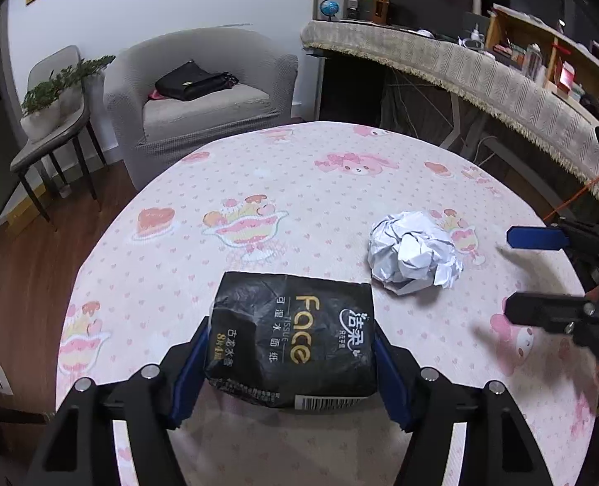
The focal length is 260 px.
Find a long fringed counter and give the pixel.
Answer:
(478,77)

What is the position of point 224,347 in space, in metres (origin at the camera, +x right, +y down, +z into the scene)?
(-0.030, 0.042, 0.092)

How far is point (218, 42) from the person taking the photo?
88.4 cm

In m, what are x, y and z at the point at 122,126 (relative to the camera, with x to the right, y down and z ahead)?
(-0.568, -0.391, 0.622)

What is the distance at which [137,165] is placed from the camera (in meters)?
0.75

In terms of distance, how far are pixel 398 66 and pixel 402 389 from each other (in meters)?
1.11

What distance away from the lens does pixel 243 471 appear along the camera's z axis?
73 millimetres

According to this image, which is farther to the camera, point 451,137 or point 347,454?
point 451,137

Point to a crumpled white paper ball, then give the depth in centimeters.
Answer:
(411, 251), 11.3 centimeters

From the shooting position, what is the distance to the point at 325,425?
0.300ft

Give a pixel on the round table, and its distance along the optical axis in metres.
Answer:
(291, 180), 0.202 metres

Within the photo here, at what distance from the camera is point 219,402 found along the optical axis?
0.09 metres

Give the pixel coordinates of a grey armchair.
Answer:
(208, 106)

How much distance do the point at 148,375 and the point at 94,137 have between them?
1481 mm

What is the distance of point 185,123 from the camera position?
0.74 metres

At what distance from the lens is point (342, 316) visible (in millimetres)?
106

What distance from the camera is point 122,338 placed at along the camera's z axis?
10.6cm

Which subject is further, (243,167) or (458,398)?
(243,167)

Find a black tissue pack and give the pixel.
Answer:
(287, 309)

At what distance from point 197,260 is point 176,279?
0.02m

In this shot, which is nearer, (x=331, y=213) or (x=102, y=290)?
(x=102, y=290)

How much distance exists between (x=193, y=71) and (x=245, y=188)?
112.5 cm
